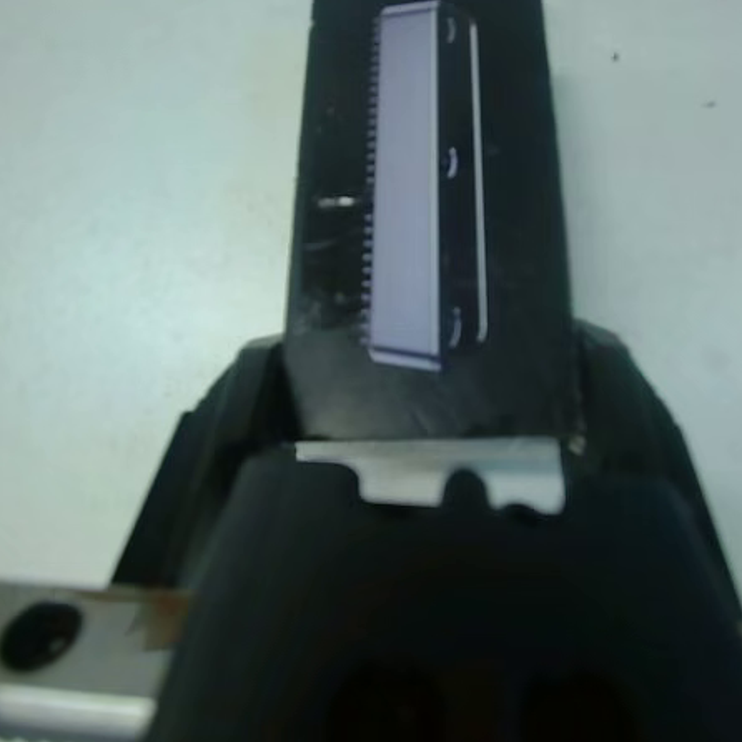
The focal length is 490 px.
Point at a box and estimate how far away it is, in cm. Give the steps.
Position in the image: (430, 330)
Edges: (296, 207), (561, 207)
Apparent span = 561 − 296 = 265 px
True span ≈ 5.6 cm
Distance = focal length × true span ÷ apparent span = 490 × 5.6 ÷ 265 = 10.4 cm
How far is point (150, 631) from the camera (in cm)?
5.1
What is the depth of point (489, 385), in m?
0.093
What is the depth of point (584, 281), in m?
0.144
